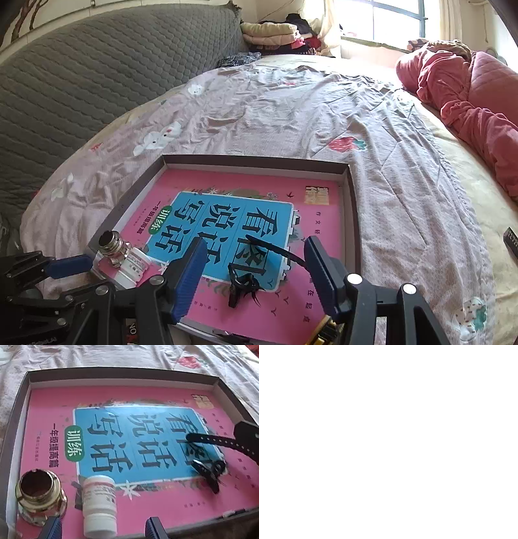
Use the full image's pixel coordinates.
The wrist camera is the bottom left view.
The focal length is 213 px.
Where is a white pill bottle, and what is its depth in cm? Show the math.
Position in the image: (99, 506)
Opposite edges: (82, 508), (116, 506)
Size in pixels = sqrt((116 - 82)^2 + (508 - 506)^2) = 34 px
Real size: about 2.6 cm
Distance = focal length * real size / size in pixels = 213 * 2.6 / 34 = 16.3 cm
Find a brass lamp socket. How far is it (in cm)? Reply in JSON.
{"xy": [39, 494], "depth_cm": 14.8}
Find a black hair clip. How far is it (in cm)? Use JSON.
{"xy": [209, 472], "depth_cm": 19.9}
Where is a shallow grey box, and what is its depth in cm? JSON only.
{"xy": [12, 423], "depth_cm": 20.2}
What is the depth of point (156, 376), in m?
0.288
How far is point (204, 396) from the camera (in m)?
0.299
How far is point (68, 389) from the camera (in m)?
0.276
